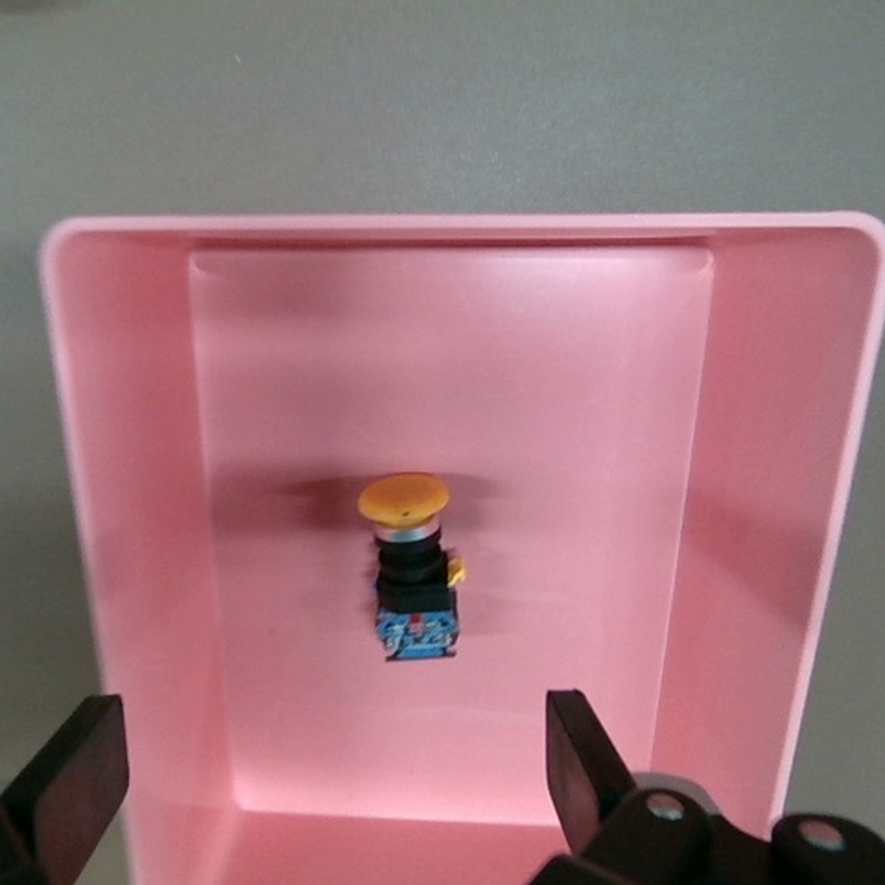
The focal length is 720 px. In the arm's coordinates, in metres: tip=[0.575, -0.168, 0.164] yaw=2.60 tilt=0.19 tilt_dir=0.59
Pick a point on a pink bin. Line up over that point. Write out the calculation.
Pink bin: pixel (631, 391)
Where the gripper would land: (384, 483)
Offset right in the picture ≈ 0.106 m
Offset up in the picture ≈ 0.037 m
Picture right, in the arm's axes = (cos(yaw), sin(yaw)) = (cos(2.60), sin(2.60)) = (-0.857, 0.516)
Picture up, in the arm's axes = (-sin(yaw), cos(yaw)) = (-0.516, -0.857)
Move = offset right × picture right + offset up × picture up = 0.106 × (-0.857, 0.516) + 0.037 × (-0.516, -0.857) = (-0.110, 0.023) m
Target = tip + move = (0.575, -0.168) + (-0.110, 0.023) = (0.465, -0.145) m
Length of the move = √((-0.110)² + 0.023²) = 0.112 m
Already lined up (within 0.02 m)? 0.112 ≥ 0.02, so no
